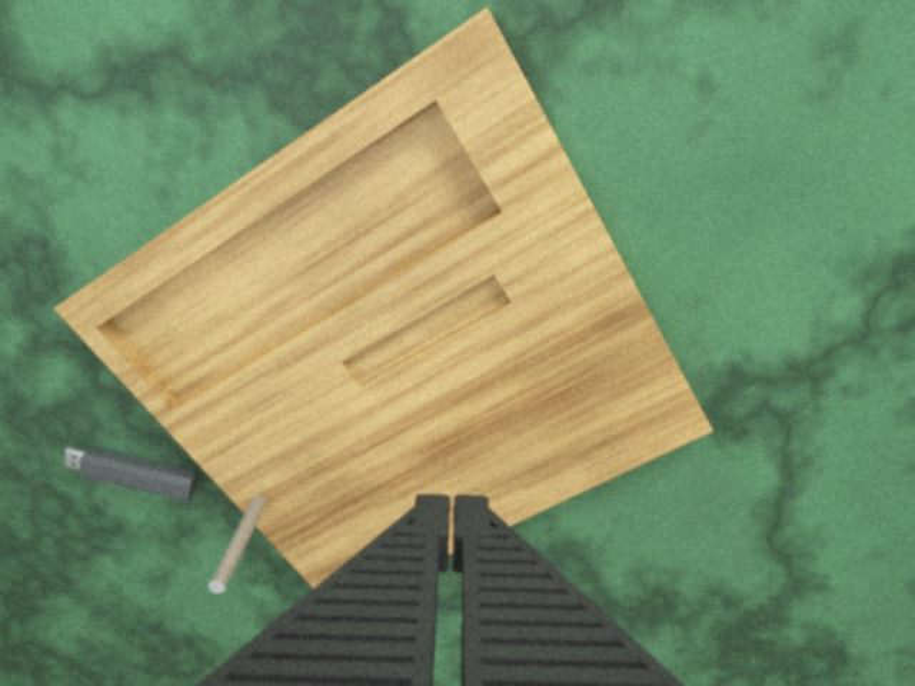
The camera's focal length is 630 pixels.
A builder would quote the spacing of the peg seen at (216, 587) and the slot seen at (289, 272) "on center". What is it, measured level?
0.089 m
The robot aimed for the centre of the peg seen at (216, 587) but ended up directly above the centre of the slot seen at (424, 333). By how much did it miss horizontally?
0.091 m
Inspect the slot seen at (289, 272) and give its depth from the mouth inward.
0.008 m
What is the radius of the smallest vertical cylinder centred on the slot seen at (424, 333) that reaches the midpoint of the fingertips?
0.018 m
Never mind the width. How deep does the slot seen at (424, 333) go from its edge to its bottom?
0.004 m
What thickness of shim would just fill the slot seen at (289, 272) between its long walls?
0.036 m
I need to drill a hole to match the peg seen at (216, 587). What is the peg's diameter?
0.005 m
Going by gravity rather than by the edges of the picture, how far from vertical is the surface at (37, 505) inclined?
90°
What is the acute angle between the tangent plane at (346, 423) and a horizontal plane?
0°
